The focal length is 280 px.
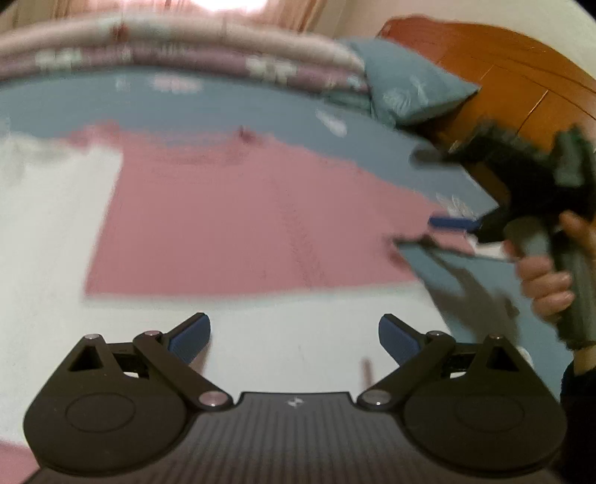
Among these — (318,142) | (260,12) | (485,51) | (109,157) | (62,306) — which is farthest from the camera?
(260,12)

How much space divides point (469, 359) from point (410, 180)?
1.580 ft

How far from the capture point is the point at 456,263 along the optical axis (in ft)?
1.040

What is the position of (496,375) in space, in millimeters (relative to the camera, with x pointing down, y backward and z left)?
(35, -57, -56)

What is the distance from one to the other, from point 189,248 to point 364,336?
145 mm

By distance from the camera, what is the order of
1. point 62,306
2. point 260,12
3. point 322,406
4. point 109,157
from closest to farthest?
point 322,406 < point 62,306 < point 109,157 < point 260,12

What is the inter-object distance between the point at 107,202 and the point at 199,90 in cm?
46.9

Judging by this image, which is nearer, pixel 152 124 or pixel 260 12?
pixel 152 124

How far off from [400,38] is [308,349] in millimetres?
1601

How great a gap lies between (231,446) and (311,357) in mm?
127

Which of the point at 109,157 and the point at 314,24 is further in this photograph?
the point at 314,24

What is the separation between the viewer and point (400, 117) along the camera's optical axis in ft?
2.599

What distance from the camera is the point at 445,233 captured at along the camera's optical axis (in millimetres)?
352

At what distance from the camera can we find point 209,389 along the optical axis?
0.206ft

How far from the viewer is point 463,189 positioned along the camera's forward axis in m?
0.614

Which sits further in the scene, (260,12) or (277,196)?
(260,12)

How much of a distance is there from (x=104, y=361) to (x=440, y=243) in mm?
362

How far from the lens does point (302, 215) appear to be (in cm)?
27.3

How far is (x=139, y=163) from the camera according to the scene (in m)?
0.259

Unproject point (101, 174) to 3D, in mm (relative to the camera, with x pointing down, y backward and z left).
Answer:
(-78, -225, 197)

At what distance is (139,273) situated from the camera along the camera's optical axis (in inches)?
6.57

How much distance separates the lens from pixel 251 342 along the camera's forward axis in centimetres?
16.0

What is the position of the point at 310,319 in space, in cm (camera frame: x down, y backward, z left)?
(4.7, -18.5, -1.1)
